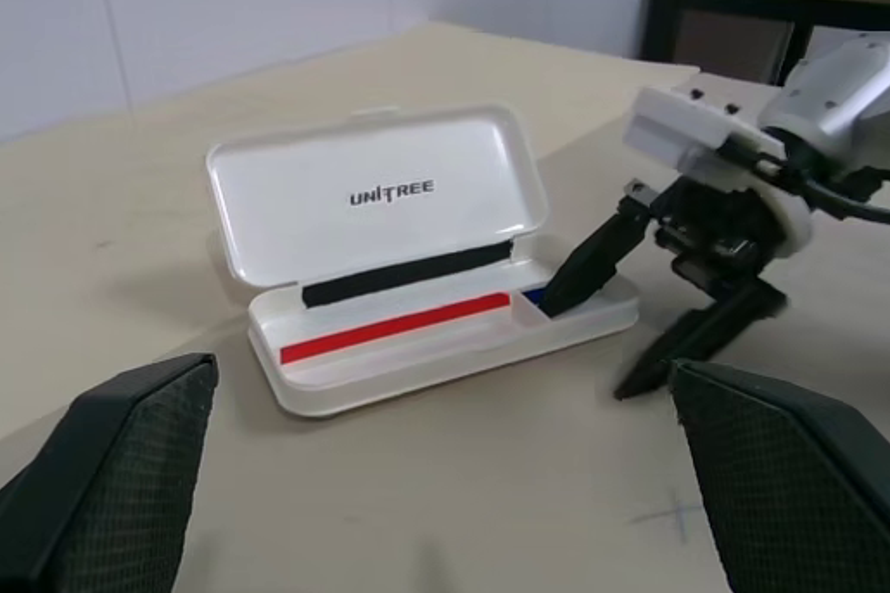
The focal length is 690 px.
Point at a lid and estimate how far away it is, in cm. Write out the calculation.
Pixel: (363, 192)
Edge pixels: (222, 221), (532, 159)
Span in the image = sqrt((532 - 222)^2 + (221 - 159)^2) = 316 px
Actual span: about 18.9 cm
Distance = focal length * actual span / span in the image = 690 * 18.9 / 316 = 41.3 cm
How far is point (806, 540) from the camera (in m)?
0.071
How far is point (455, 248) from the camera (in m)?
0.400
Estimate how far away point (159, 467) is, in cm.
7.9
